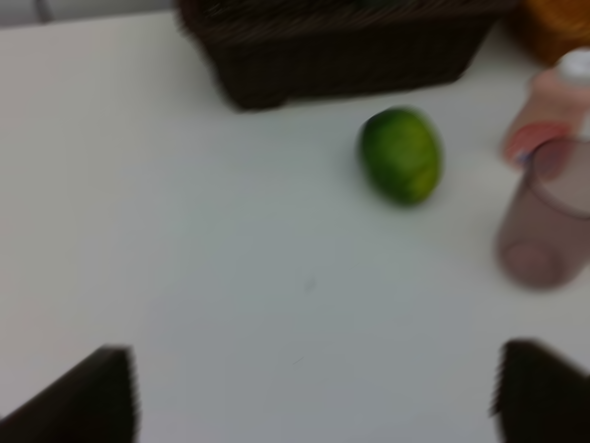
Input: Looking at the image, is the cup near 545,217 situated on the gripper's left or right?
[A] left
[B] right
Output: B
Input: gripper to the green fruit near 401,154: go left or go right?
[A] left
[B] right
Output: B
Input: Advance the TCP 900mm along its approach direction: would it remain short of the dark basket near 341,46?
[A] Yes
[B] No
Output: B
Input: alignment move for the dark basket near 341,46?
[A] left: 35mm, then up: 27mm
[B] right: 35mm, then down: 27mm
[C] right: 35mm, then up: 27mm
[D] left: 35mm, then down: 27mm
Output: C
